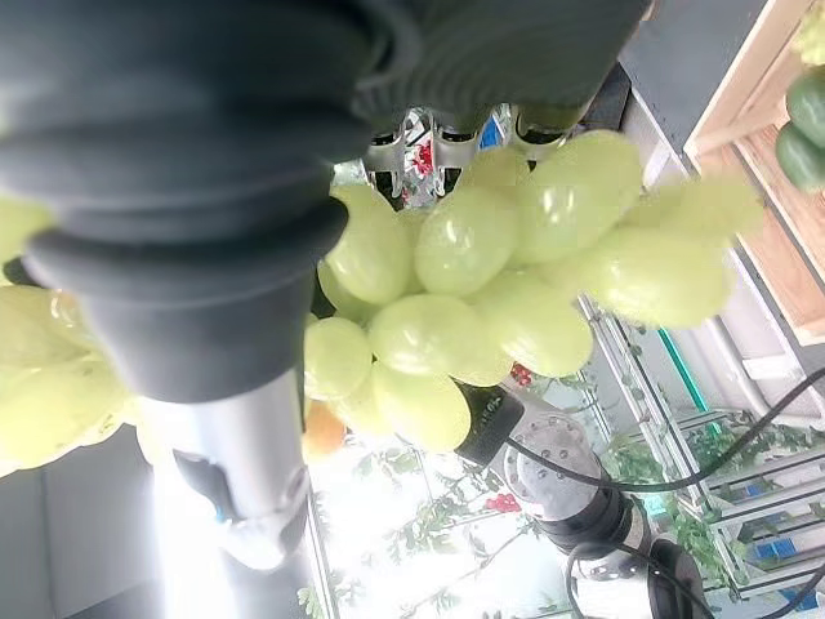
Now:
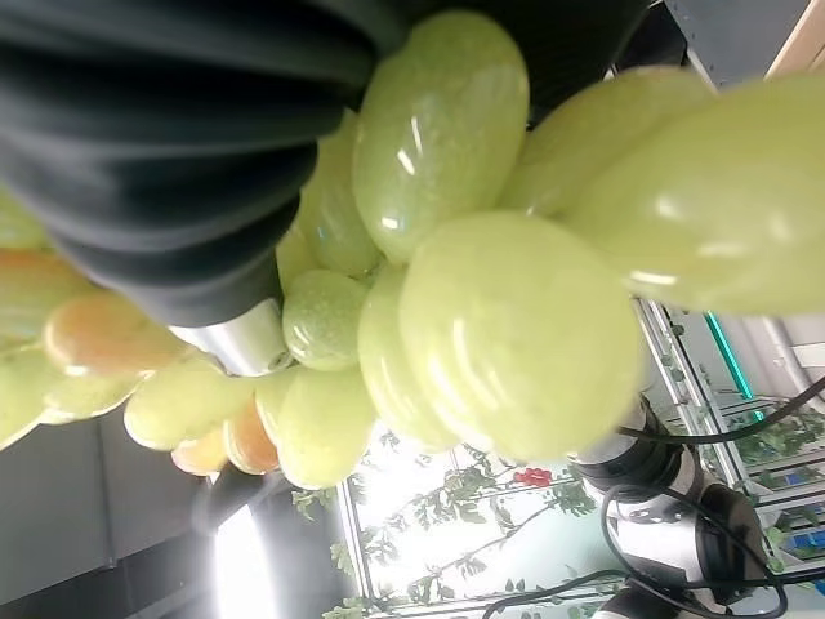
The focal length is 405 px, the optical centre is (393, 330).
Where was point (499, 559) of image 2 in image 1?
[474, 590]
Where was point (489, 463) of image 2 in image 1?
[461, 490]
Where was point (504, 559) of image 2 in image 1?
[479, 590]
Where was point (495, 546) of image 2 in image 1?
[470, 577]
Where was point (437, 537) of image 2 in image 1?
[410, 572]
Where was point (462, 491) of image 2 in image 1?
[435, 522]
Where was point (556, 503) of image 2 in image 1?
[529, 528]
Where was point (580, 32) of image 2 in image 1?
moved
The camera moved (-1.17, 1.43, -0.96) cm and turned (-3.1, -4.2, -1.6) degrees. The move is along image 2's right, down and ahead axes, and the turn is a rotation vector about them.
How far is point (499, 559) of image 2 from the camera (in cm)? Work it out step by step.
Same point in image 1: (474, 590)
Lens distortion: small
Corrected for the turn = (474, 590) rotated by (3.1, 4.2, 1.6) degrees = (495, 567)
Parallax in y = 567 − 559 = 8 px, too small to triangulate
Estimated depth ≈ 104.0 cm
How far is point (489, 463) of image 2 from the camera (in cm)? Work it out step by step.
Same point in image 1: (461, 490)
Lens distortion: small
Corrected for the turn = (461, 490) rotated by (3.1, 4.2, 1.6) degrees = (486, 470)
Parallax in y = 470 − 463 = 7 px, too small to triangulate
Estimated depth ≈ 109.6 cm
